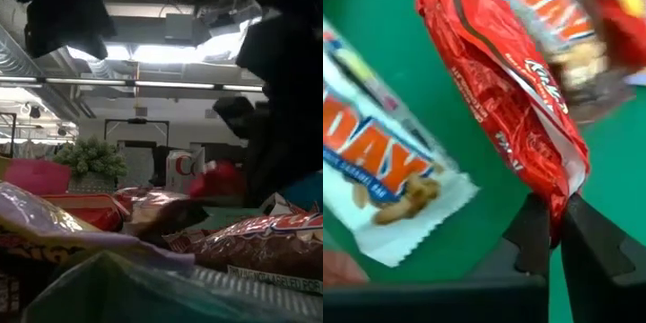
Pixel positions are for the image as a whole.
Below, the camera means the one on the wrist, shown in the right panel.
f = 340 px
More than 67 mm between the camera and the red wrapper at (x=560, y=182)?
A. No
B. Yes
B
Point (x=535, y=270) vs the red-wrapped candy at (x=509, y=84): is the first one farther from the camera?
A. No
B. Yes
A
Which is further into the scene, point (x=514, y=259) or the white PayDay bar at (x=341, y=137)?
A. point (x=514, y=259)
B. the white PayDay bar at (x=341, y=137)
B
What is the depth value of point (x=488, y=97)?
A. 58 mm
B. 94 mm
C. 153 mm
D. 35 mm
B
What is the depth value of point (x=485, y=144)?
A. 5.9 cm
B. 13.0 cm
B
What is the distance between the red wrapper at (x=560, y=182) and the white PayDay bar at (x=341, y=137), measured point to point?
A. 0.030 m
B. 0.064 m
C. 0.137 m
B
